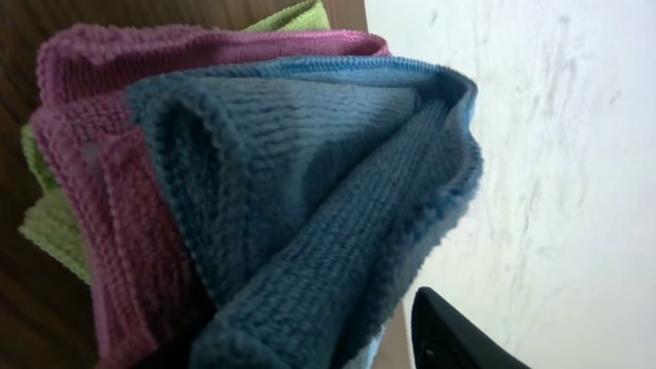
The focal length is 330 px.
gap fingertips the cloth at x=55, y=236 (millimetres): 82
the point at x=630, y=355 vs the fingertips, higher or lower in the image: lower
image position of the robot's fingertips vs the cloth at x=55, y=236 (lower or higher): lower
